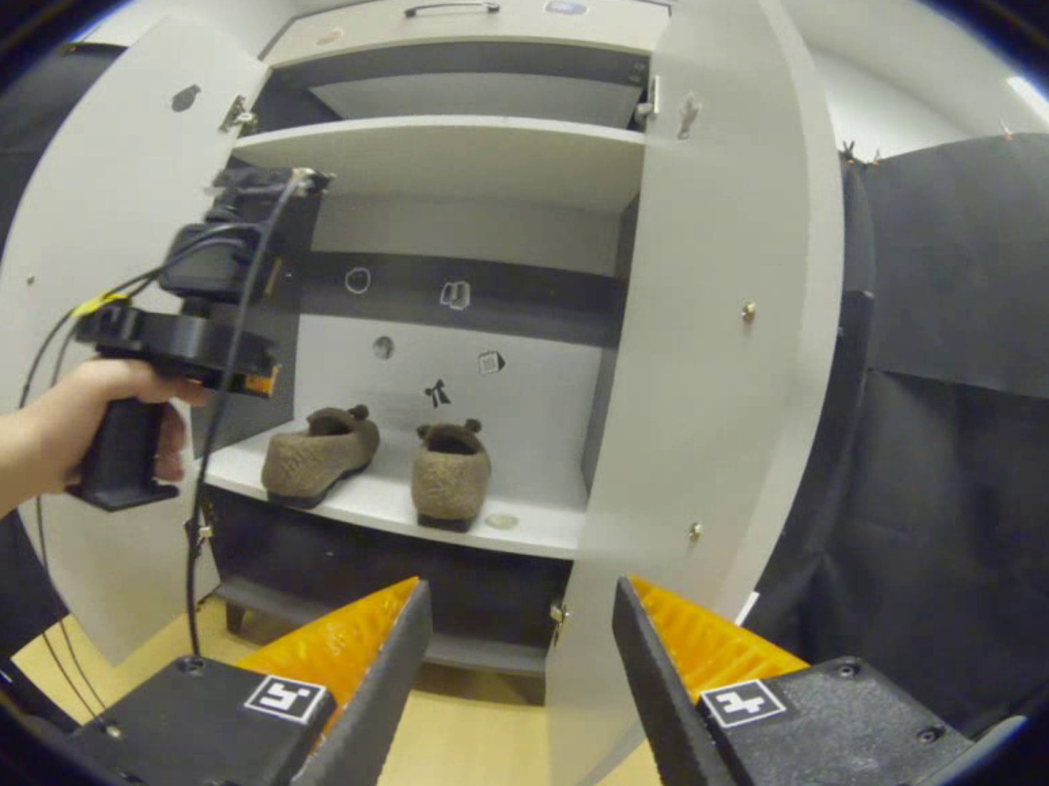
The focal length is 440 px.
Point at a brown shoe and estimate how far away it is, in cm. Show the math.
Pixel: (449, 472)
Opposite edges: (414, 469), (489, 478)
Apparent span = √((489 − 414)² + (478 − 469)²) = 76 px
True span ≈ 7.4 cm
Distance = focal length × true span / apparent span = 440 × 7.4 / 76 = 42.8 cm
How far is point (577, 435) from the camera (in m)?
0.665
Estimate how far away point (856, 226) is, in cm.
72.4
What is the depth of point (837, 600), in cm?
82.5
